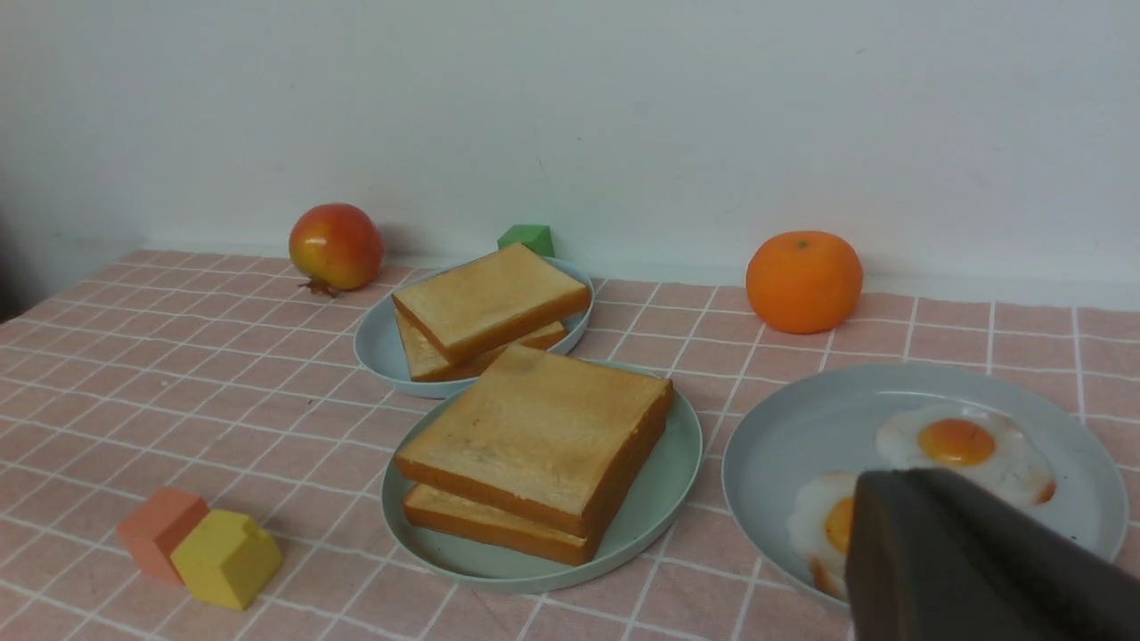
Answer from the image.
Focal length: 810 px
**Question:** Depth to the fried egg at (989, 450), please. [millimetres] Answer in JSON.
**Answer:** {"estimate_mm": 421}

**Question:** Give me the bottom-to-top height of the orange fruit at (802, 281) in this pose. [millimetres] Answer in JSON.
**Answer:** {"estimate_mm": 59}

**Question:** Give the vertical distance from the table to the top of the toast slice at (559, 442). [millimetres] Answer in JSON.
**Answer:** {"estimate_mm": 49}

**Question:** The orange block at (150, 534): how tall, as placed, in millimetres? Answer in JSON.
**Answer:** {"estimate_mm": 36}

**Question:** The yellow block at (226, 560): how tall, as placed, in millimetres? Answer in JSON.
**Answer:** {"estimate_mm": 36}

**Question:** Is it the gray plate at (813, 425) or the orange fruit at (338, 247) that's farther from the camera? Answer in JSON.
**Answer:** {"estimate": "orange fruit"}

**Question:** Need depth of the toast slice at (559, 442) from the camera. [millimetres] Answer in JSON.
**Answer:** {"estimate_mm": 433}

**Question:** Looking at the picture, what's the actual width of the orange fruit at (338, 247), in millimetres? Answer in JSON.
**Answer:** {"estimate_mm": 78}

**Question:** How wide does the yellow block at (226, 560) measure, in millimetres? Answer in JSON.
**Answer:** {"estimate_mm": 48}

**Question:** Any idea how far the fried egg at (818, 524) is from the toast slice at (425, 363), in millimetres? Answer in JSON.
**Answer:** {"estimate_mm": 294}

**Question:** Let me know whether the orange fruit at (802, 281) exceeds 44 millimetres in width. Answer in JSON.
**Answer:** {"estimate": true}

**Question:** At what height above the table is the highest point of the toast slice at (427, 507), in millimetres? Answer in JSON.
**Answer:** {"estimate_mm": 20}

